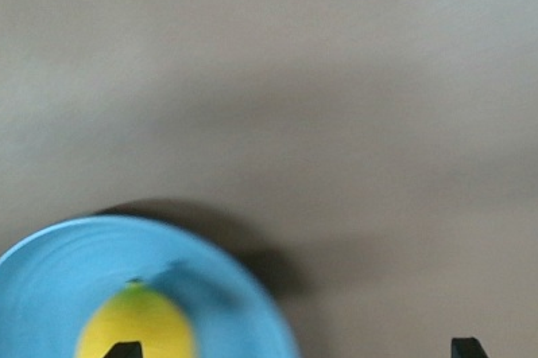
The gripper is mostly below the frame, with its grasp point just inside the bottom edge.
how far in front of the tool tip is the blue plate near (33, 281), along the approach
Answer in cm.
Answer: 14.9
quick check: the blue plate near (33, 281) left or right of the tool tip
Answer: left
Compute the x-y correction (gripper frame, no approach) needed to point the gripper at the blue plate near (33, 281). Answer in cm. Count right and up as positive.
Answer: (-17.0, -3.3)
